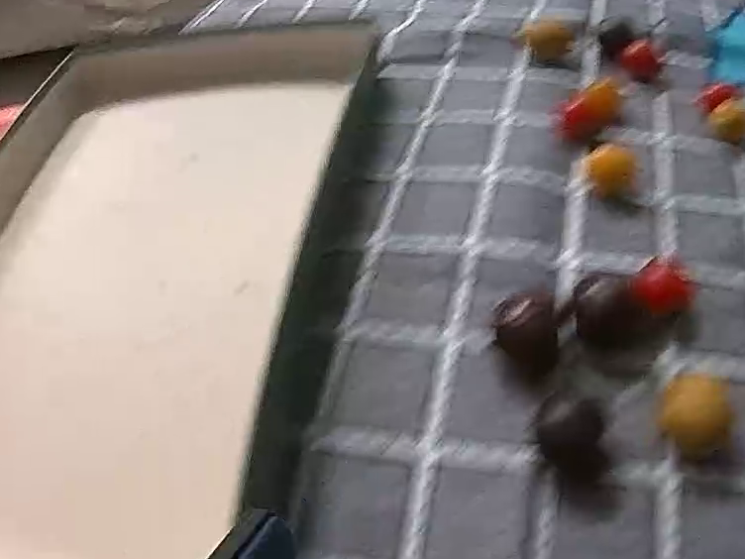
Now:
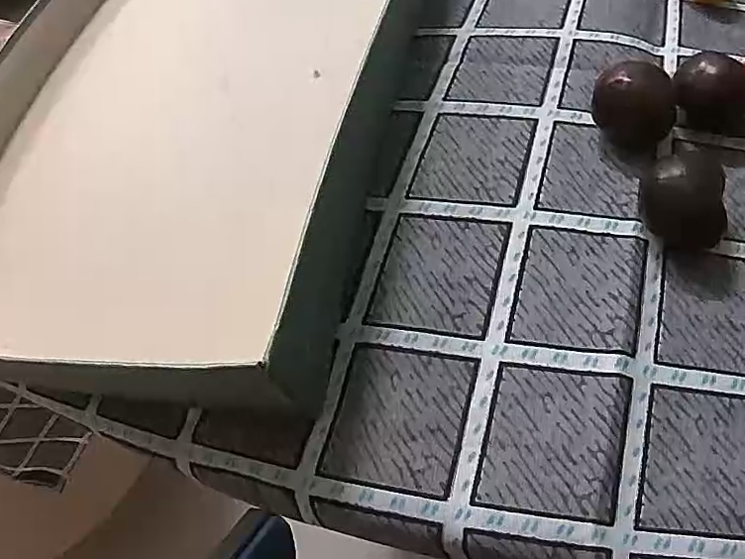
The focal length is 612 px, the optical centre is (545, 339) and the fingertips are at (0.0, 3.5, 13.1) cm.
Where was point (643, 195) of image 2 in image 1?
[536, 427]
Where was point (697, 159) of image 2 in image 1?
[582, 397]
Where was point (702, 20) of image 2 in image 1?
[603, 217]
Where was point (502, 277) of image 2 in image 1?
[411, 510]
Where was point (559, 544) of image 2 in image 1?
out of view
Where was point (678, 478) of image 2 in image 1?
out of view
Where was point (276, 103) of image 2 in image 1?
[208, 313]
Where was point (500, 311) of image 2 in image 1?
[410, 542]
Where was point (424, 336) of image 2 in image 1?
out of view
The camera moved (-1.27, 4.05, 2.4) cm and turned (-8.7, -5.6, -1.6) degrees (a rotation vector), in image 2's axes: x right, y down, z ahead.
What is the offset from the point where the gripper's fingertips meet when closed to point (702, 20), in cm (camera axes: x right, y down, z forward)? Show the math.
Match in image 1: (603, 217)
Lens distortion: too large to triangulate
Depth by eye ≈ 21.7 cm
Right of the camera ≈ 6.3 cm
Down from the camera ≈ -12.9 cm
From the fingertips = (right, down, depth) - fingertips = (6.3, -12.9, 21.7) - (0.0, 3.5, 13.1) = (6.3, -16.4, 8.6) cm
Would the fingertips close on that exact spot? no
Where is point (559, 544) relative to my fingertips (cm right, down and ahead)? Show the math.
Match in image 1: out of view, so can't triangulate
Depth by eye ≈ 13.4 cm
Right of the camera ≈ 0.3 cm
Down from the camera ≈ 4.7 cm
From the fingertips = (right, down, depth) - fingertips = (0.3, 4.7, 13.4) - (0.0, 3.5, 13.1) = (0.3, 1.2, 0.3) cm
Would the fingertips close on that exact spot? maybe
